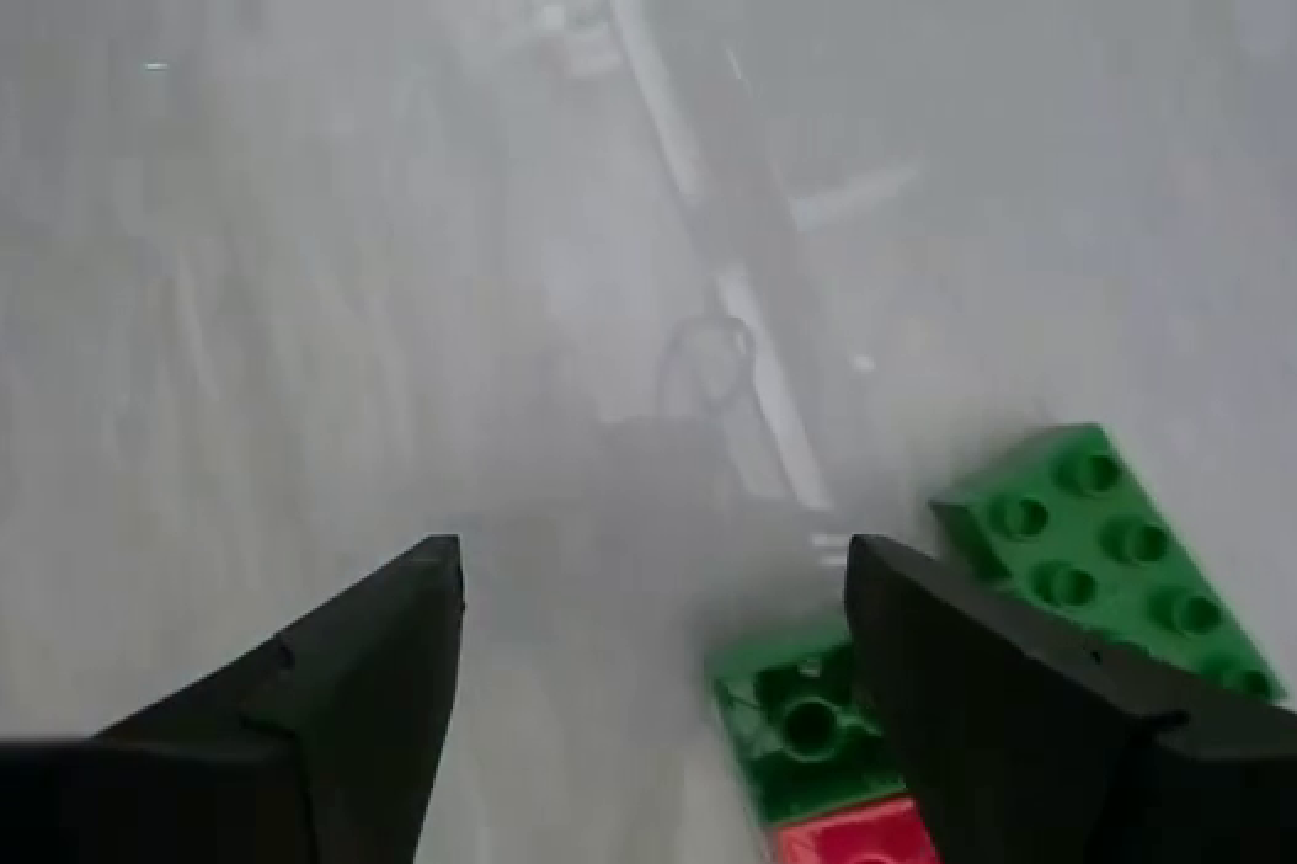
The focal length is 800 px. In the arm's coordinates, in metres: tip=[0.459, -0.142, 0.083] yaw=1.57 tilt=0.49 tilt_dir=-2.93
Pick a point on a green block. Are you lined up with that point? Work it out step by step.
Green block: pixel (813, 759)
Spot straight below the gripper: (653, 562)
Gap right in the picture: about 0.032 m
Gap up in the picture: about -0.038 m
Picture right, in the arm's axes = (cos(yaw), sin(yaw)) = (cos(1.57), sin(1.57)) = (0.001, 1.000)
Picture up, in the arm's axes = (-sin(yaw), cos(yaw)) = (-1.000, 0.001)
Move = gap right * picture right + gap up * picture up = 0.032 * (0.001, 1.000) + (-0.038) * (-1.000, 0.001) = (0.038, 0.032) m
Target = tip + move = (0.459, -0.142) + (0.038, 0.032) = (0.497, -0.110) m
Distance to move = sqrt(0.038^2 + 0.032^2) = 0.050 m
Lined up (within 0.02 m)? 0.050 >= 0.02, so no
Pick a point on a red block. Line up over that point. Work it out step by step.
Red block: pixel (862, 848)
Spot straight below the gripper: (653, 562)
Gap right in the picture: about 0.041 m
Gap up in the picture: about -0.055 m
Picture right, in the arm's axes = (cos(yaw), sin(yaw)) = (cos(1.57), sin(1.57)) = (0.001, 1.000)
Picture up, in the arm's axes = (-sin(yaw), cos(yaw)) = (-1.000, 0.001)
Move = gap right * picture right + gap up * picture up = 0.041 * (0.001, 1.000) + (-0.055) * (-1.000, 0.001) = (0.055, 0.041) m
Target = tip + move = (0.459, -0.142) + (0.055, 0.041) = (0.514, -0.101) m
Distance to move = sqrt(0.055^2 + 0.041^2) = 0.069 m
Lined up before moving (within 0.02 m)? 0.069 >= 0.02, so no
